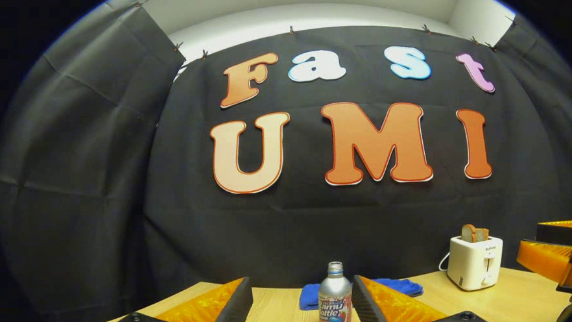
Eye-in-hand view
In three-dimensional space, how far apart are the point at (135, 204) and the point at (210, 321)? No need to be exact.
Around 814 millimetres.
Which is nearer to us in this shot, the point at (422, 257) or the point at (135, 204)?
Should be the point at (422, 257).
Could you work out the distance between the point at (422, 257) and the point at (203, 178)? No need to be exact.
The distance is about 852 millimetres.
